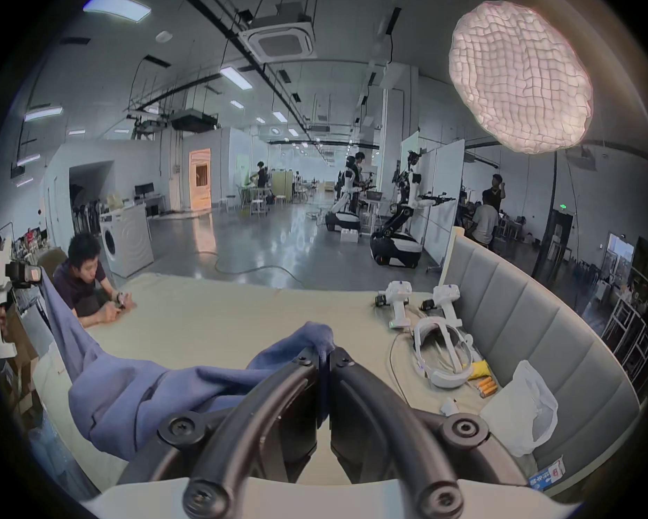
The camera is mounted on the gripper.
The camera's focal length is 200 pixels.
Prompt: Which has the larger depth value, the spot at 473,276 or the spot at 336,122? Tell me briefly.
Response: Looks like the spot at 336,122.

Prompt: Quick one: depth of the spot at 263,146? Use m. Tell me briefly.
Response: About 6.43 m from the camera.

Prompt: For this image, determine the depth of the spot at 497,311. Use m. Tell me briefly.
Response: Depth: 0.52 m.

Prompt: Quick one: the spot at 479,298 or the spot at 166,181, which is farther out from the camera? Tell me briefly.
Response: That's the spot at 166,181.

Prompt: Compute the depth of the spot at 391,224 in camera coordinates. Use m. Tell me briefly.
Response: I'd say 2.48 m.

